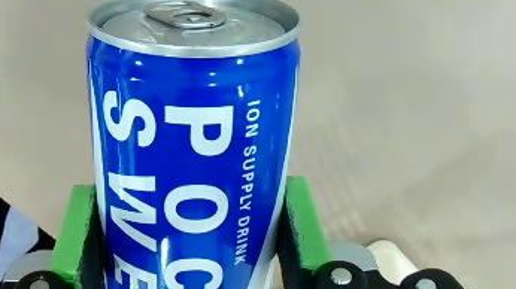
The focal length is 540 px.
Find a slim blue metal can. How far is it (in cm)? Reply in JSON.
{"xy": [190, 64], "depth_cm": 10.6}
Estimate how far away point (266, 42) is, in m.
0.110
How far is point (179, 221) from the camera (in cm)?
11.7
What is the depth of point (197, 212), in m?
0.116
